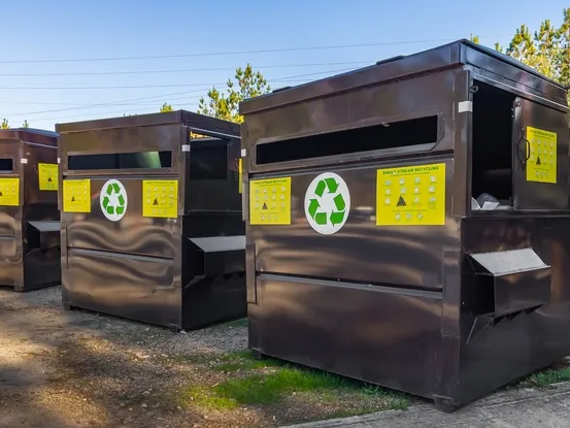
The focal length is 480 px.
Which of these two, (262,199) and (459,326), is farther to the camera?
(262,199)

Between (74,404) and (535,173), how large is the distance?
3.13m

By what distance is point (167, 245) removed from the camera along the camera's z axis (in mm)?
4462

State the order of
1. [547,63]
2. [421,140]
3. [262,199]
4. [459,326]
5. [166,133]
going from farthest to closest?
1. [547,63]
2. [166,133]
3. [262,199]
4. [421,140]
5. [459,326]

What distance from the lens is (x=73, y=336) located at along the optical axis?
4330 mm

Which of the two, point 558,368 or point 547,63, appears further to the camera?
point 547,63

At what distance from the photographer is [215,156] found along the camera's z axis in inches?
199

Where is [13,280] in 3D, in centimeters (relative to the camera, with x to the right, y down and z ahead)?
(-365, 89, 636)

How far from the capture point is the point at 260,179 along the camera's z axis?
11.9 ft

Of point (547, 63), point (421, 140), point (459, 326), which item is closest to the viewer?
point (459, 326)

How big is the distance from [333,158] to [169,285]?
224 cm

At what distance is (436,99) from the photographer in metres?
2.55

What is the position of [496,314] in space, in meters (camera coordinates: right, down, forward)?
(1.12, 0.53, 2.54)

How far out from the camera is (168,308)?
14.8 feet

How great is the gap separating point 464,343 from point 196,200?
2799mm

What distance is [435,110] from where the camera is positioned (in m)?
2.56

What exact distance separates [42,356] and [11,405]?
102 centimetres

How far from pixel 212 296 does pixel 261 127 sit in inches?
77.0

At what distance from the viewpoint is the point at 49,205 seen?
21.5 feet

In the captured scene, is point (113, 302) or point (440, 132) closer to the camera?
point (440, 132)

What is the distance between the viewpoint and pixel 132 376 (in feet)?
10.8

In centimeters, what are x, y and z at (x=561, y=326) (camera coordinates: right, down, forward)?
(194, 79, 337)

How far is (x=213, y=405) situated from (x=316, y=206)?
1.39m
